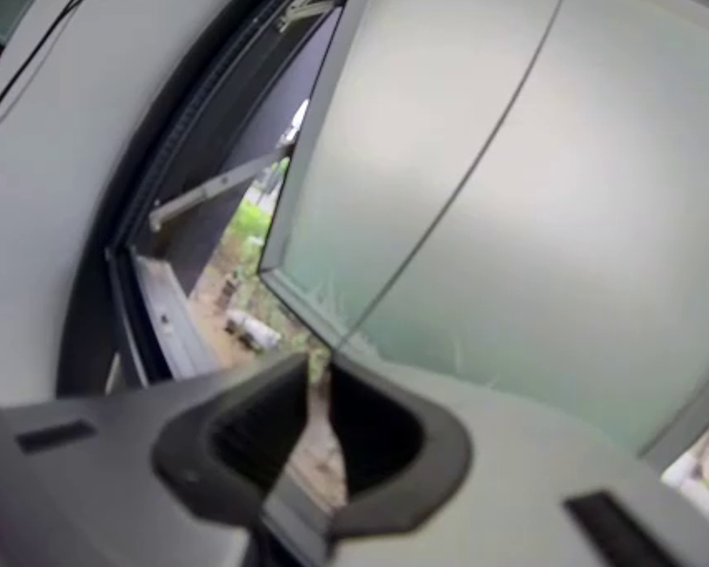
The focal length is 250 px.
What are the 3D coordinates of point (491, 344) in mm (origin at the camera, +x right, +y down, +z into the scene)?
(193, 89, 343)

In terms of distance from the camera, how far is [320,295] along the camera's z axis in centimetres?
51.4

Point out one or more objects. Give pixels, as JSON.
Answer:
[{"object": "thin pull cord", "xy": [486, 148]}]

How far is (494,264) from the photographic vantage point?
0.325 metres

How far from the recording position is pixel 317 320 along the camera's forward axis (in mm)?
492

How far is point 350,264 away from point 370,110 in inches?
11.11

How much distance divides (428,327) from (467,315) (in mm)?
63

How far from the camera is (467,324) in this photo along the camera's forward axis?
0.357 m

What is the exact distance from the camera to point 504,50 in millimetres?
238

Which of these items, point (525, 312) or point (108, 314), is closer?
point (525, 312)

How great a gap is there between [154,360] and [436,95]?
1.656 ft

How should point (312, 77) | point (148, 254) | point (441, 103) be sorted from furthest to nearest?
point (312, 77)
point (148, 254)
point (441, 103)

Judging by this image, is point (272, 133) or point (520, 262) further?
point (272, 133)

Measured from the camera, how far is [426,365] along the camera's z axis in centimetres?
40.0

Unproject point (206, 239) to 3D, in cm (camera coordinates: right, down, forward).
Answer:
(-32.5, -8.8, 48.0)

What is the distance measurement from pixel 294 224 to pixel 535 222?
0.445 m

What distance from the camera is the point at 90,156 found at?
0.216m

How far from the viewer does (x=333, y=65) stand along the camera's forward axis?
356 mm
